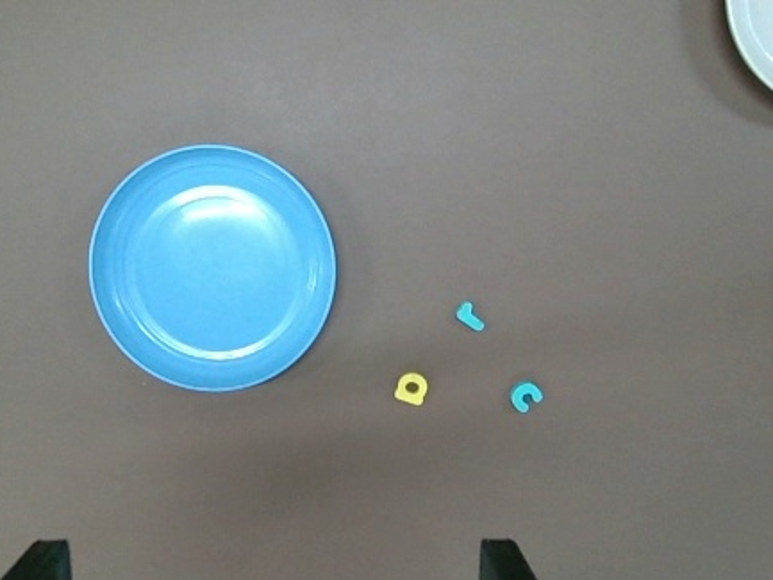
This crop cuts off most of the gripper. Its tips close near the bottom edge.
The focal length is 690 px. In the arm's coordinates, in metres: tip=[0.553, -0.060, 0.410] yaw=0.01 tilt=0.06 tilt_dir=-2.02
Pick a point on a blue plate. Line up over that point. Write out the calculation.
Blue plate: at (211, 248)
Going straight down, the gripper lands at: (322, 299)
Gap right in the image ≈ -0.091 m
Gap up in the image ≈ 0.041 m
Image right, in the arm's axes = (cos(yaw), sin(yaw)) = (cos(0.01), sin(0.01)) = (1.000, 0.010)
Image up, in the arm's axes = (-sin(yaw), cos(yaw)) = (-0.010, 1.000)
Move = gap right × image right + gap up × image up = -0.091 × (1.000, 0.010) + 0.041 × (-0.010, 1.000) = (-0.091, 0.040) m
New position = tip + move = (0.553, -0.060) + (-0.091, 0.040) = (0.462, -0.020) m
Length of the move = √((-0.091)² + 0.040²) = 0.099 m
Lined up already (within 0.02 m)? 0.099 ≥ 0.02, so no
